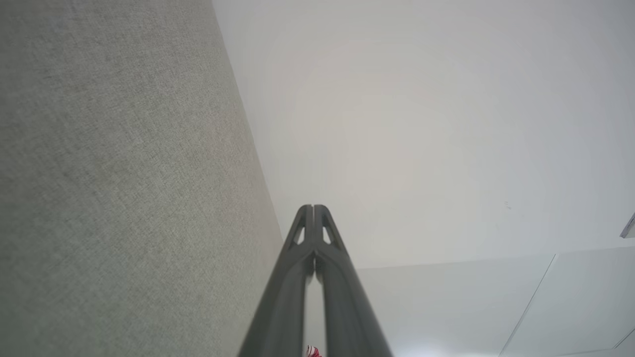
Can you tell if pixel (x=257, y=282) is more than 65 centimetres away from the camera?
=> No
